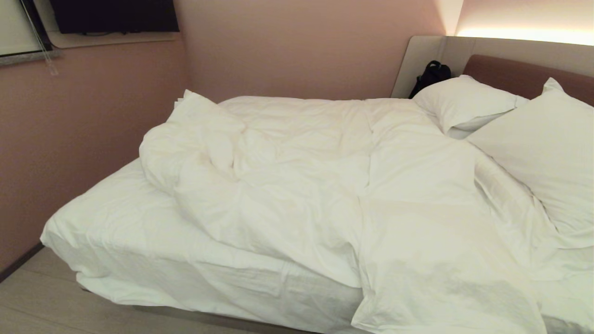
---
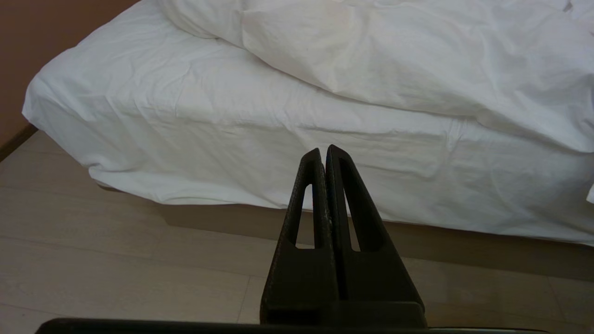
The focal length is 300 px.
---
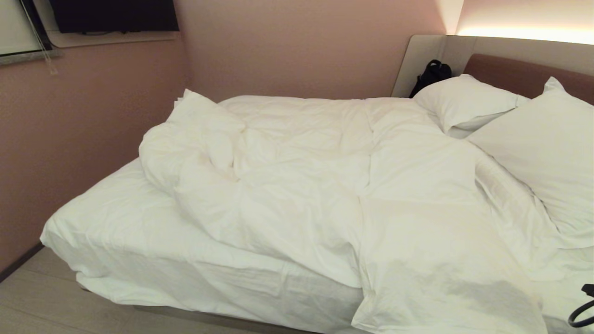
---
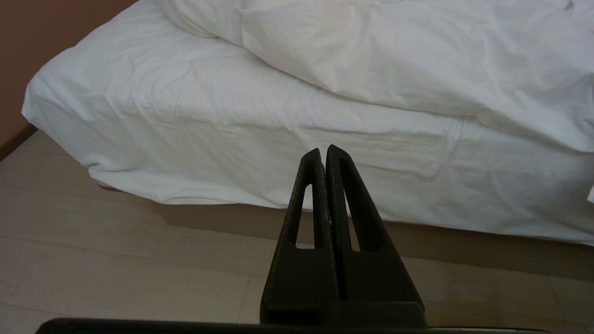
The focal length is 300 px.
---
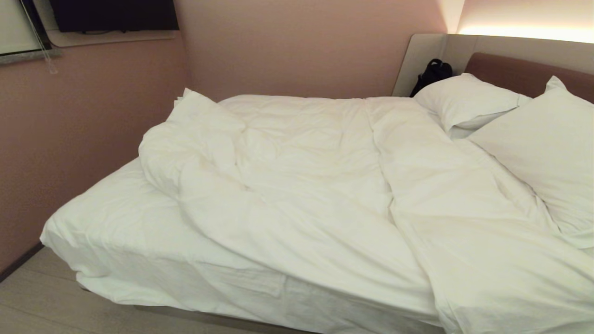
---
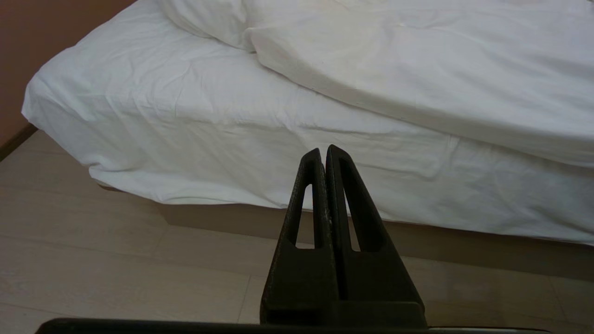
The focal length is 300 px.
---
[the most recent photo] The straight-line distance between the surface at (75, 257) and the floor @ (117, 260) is 145mm.
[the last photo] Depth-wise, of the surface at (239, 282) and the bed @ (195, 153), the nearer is the bed @ (195, 153).
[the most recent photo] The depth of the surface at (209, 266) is 936mm.
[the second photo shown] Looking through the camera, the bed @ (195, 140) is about 643mm away.
